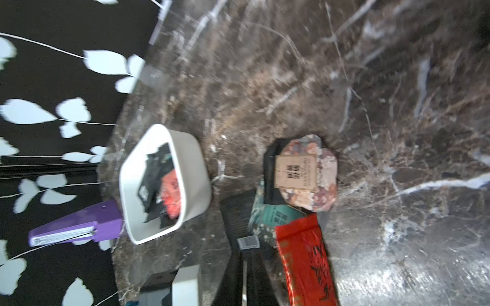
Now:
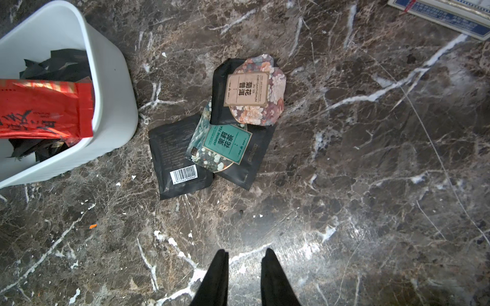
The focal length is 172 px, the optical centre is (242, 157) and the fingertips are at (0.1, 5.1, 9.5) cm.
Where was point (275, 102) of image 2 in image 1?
[326, 188]
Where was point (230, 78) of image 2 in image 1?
[278, 159]
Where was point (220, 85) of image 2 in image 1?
[270, 166]
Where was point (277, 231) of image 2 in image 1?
out of view
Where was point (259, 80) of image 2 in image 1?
[306, 163]
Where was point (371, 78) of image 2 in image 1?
[468, 156]
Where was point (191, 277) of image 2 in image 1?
out of view
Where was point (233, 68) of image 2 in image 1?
[280, 149]
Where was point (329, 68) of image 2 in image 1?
[394, 144]
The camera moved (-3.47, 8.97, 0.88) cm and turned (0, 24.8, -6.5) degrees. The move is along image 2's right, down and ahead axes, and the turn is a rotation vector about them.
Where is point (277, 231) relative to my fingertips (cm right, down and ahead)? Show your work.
In image 1: out of view, so can't triangulate
Depth ≈ 19.4 cm
Right of the camera ≈ 4.0 cm
Down from the camera ≈ 7.8 cm
From the fingertips = (right, down, depth) - fingertips = (4.0, 7.8, 19.4) - (0.1, 5.1, 9.5) = (3.9, 2.7, 9.9) cm
Would closing now pinch that exact spot? no
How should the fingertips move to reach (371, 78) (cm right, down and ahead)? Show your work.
In image 1: (468, 156)
Lens distortion: small
Corrected for the turn = (468, 156) rotated by (0, -24.8, 6.5) degrees = (332, 170)
Disparity in y = 170 - 78 = 92 px
Pixels from centre = 170 - 157 = 13 px
Depth = (focal length × move down - pixels from centre × move ahead) / disparity = (172 × 8.97 - 13 × 0.88) / 92 = (1542.84 - 11.44) / 92 = 1531.4 / 92 = 16.6 cm
Right of the camera ≈ 12.5 cm
Down from the camera ≈ -7.1 cm
From the fingertips = (right, down, depth) - fingertips = (12.5, -7.1, 16.6) - (0.1, 5.1, 9.5) = (12.4, -12.2, 7.1) cm
Would closing now pinch that exact spot? no
